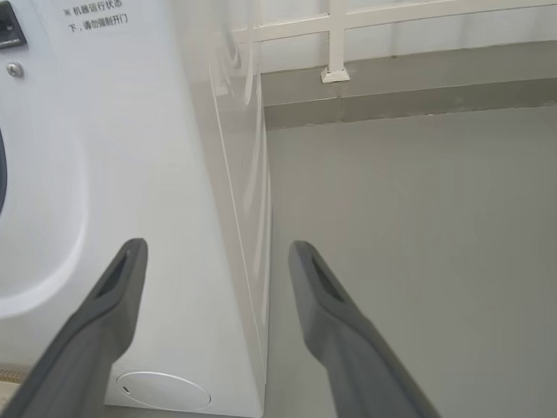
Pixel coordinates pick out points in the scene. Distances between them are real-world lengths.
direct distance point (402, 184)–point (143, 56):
0.688 meters
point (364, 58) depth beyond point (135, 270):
0.984 meters
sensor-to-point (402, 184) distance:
0.768 meters
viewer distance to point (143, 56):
0.148 meters
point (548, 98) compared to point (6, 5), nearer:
point (6, 5)
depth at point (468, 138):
0.879 meters
